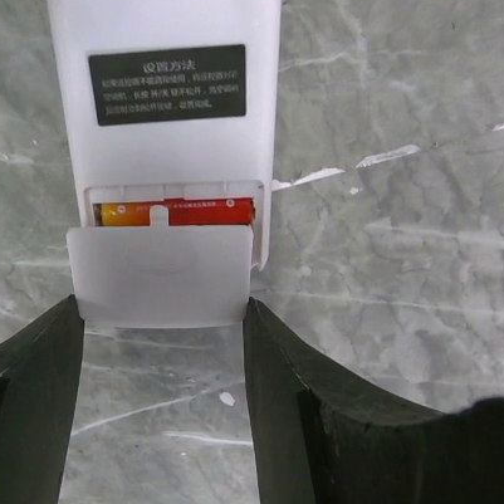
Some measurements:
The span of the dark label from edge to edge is 1.6 cm.
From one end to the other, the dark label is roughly 3.7 cm.
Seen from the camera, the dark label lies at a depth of 11.8 cm.
